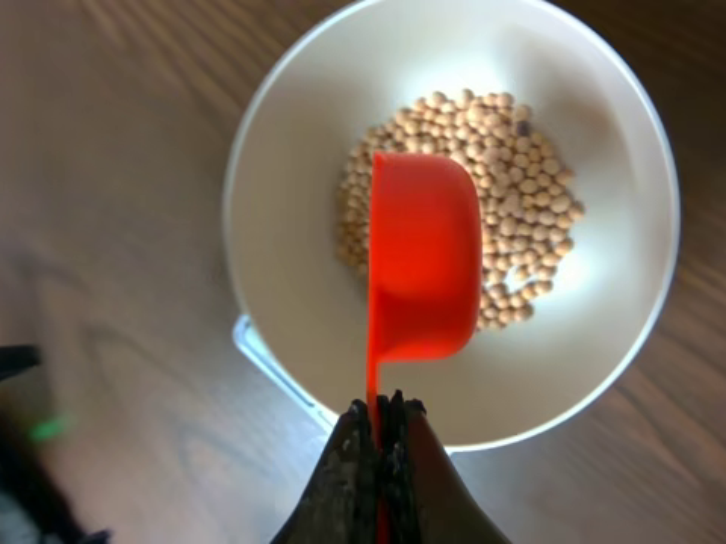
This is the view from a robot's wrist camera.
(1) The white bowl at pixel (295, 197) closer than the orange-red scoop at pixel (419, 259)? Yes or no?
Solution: no
